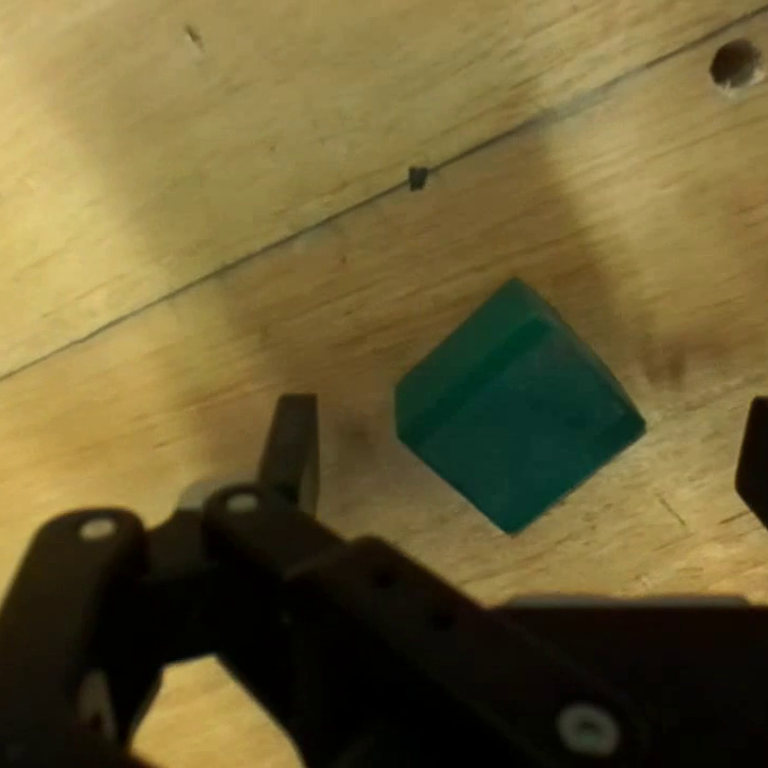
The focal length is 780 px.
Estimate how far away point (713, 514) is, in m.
0.203
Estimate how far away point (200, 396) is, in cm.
19.4
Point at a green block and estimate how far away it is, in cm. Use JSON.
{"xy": [518, 416], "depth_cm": 15.5}
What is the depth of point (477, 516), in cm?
20.4
